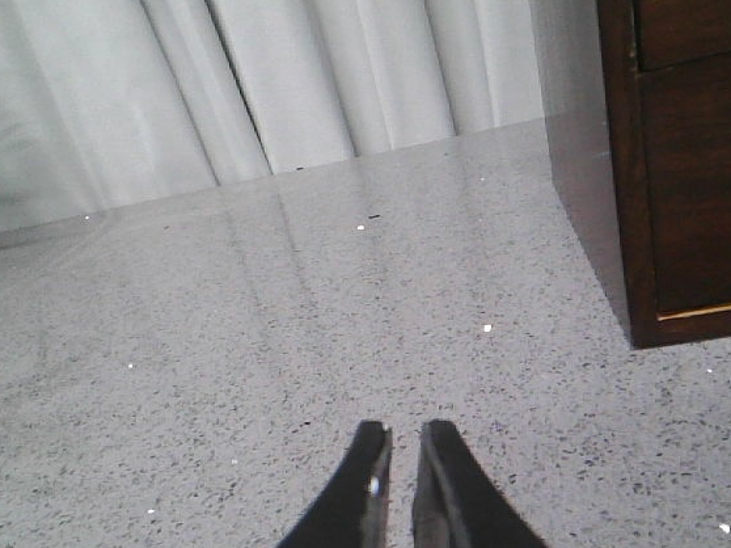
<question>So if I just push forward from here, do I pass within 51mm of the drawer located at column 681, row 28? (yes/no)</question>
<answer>no</answer>
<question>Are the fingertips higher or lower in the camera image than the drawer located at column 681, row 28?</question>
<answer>lower</answer>
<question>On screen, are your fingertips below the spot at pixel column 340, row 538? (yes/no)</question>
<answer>no</answer>
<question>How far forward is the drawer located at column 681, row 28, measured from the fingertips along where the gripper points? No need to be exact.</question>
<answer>~0.14m</answer>
